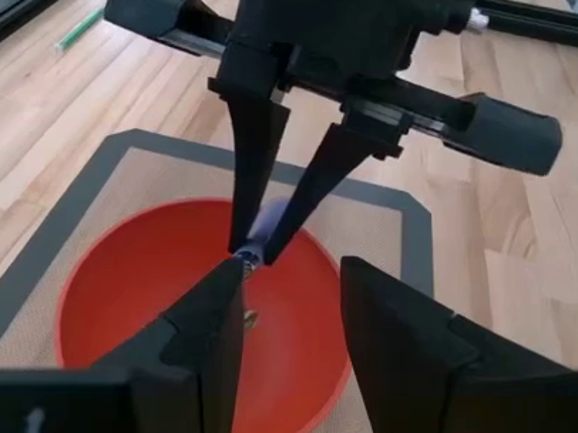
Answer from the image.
<question>tcp to the red bowl at pixel (x=150, y=295) along the approach axis, how far
Report lengths in meters. Format: JSON</question>
<answer>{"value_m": 0.158}</answer>
<question>In this wrist-cam shot, is the red bowl at pixel (x=150, y=295) on the left or the right side of the fingers? Format: JSON</question>
<answer>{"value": "left"}</answer>
<question>Seen from my wrist camera, is the red bowl at pixel (x=150, y=295) above or below my line, and how far (meters)? Format: JSON Count down as positive.</question>
<answer>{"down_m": 0.101}</answer>
